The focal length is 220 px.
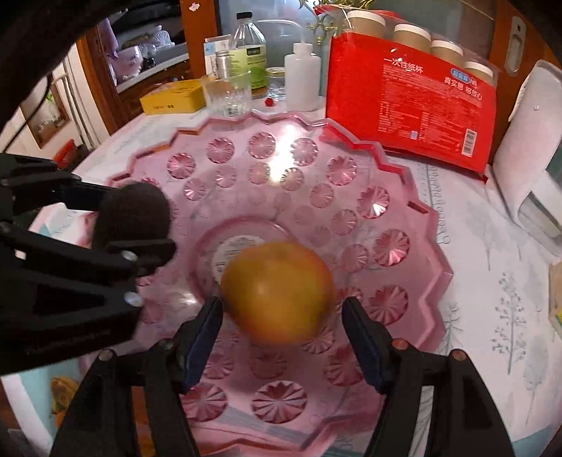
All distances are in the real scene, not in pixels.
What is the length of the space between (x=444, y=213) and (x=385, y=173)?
0.13 m

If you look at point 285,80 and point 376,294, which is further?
point 285,80

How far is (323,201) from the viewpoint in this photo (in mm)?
196

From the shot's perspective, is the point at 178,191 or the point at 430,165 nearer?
the point at 178,191

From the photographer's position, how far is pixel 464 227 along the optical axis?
205mm

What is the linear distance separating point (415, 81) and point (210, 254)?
31.5 cm

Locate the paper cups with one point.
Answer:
(404, 33)

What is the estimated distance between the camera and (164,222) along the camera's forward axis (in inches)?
4.68

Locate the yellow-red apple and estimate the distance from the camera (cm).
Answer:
(278, 289), 10.0 cm

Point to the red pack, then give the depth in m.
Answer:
(418,105), 0.211 m

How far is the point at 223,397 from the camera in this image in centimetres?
9.0

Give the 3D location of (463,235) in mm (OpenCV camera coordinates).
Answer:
(219, 4, 198)

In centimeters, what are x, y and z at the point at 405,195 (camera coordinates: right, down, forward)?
(9.3, -2.6, 14.6)

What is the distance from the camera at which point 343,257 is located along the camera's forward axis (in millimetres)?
167

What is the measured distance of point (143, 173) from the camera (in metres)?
0.18

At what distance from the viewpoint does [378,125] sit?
0.792 feet

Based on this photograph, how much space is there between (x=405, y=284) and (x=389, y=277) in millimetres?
15

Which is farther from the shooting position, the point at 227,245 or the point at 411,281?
the point at 227,245

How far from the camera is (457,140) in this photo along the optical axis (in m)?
0.22

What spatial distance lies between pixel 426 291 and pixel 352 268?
6.2cm
